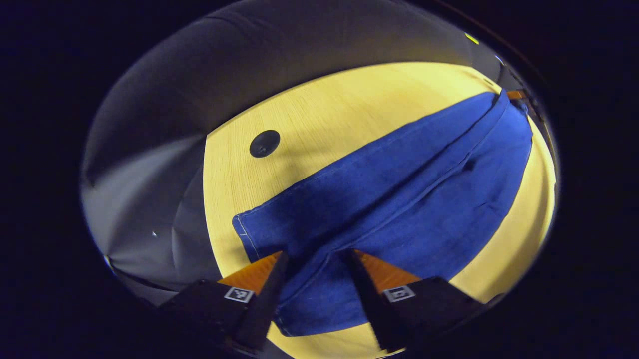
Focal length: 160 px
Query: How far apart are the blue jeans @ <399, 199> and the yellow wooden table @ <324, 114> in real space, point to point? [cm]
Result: 14.9 cm
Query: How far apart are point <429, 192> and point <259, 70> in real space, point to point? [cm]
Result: 29.6 cm
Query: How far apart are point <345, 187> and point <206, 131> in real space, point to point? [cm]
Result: 29.4 cm
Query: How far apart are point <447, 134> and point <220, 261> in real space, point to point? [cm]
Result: 35.1 cm
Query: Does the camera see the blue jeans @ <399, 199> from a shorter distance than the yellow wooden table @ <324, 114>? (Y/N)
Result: Y
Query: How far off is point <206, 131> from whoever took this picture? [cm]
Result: 24.6 cm
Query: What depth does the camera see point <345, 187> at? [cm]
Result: 15.7 cm
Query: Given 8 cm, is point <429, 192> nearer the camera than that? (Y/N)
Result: N
